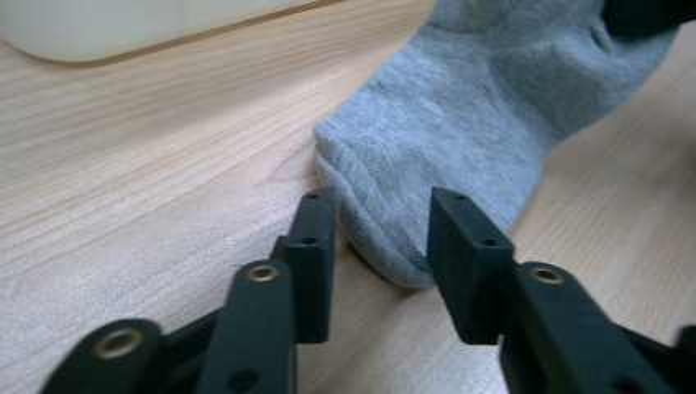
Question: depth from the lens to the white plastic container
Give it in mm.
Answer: approx. 119 mm

